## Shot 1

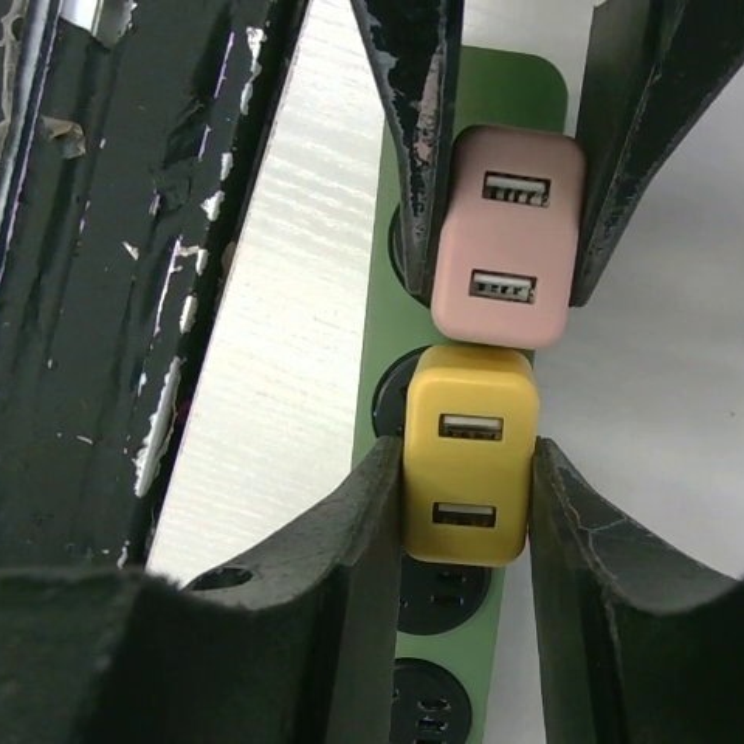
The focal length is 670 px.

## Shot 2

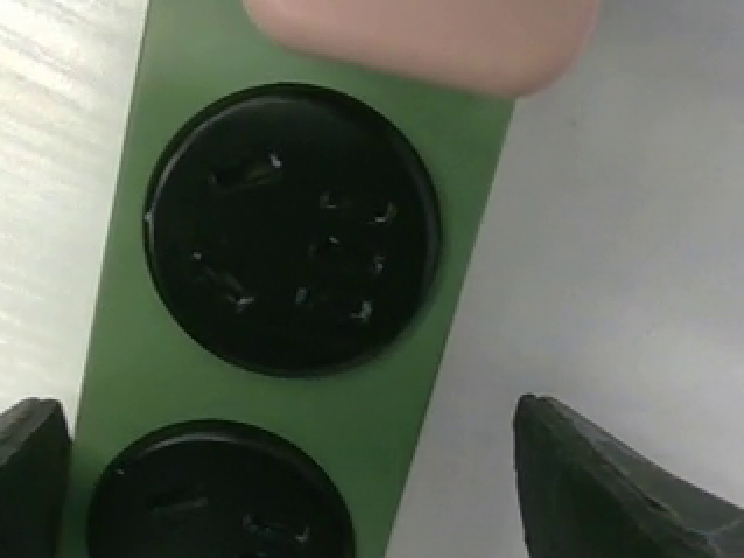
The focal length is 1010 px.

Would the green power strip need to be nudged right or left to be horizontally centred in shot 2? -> right
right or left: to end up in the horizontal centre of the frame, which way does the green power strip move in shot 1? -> left
